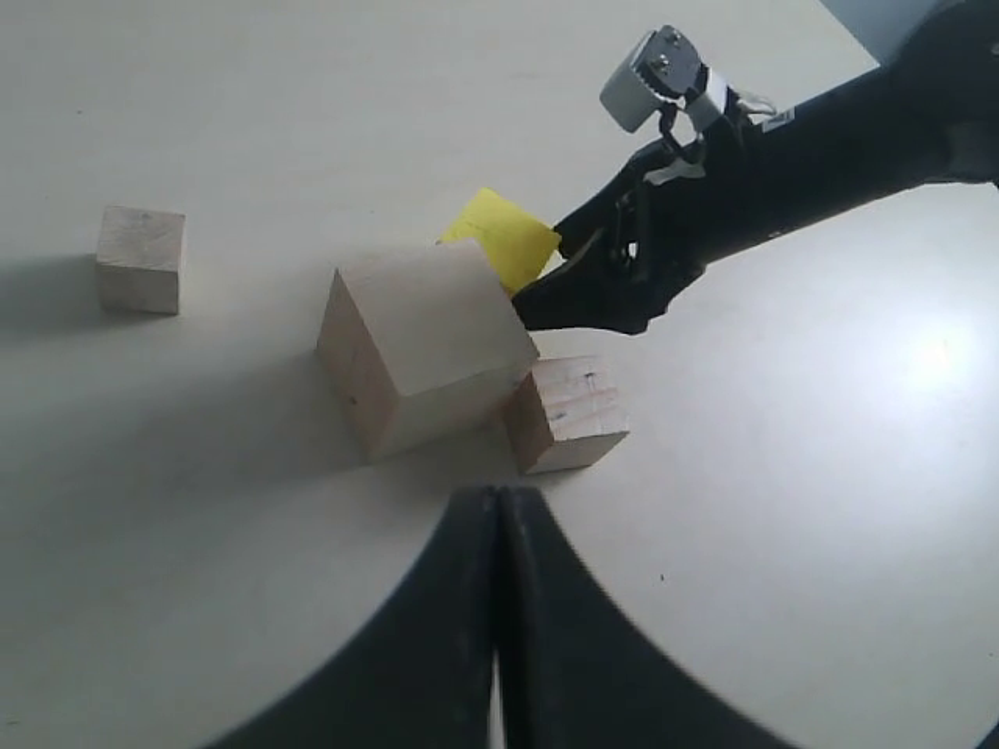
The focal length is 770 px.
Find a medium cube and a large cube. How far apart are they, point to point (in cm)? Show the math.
Medium cube: pixel (570, 409), depth ≈ 41.6 cm
Large cube: pixel (425, 334), depth ≈ 37.2 cm
Offset across the image ≈ 8.5 cm
Depth offset = 41.6 − 37.2 = 4.4 cm
Total distance = √(offset across the image² + depth offset²) = √(8.5² + 4.4²) = 9.6 cm
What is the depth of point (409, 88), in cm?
58.5
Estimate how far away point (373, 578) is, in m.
0.381
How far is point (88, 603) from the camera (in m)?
0.336
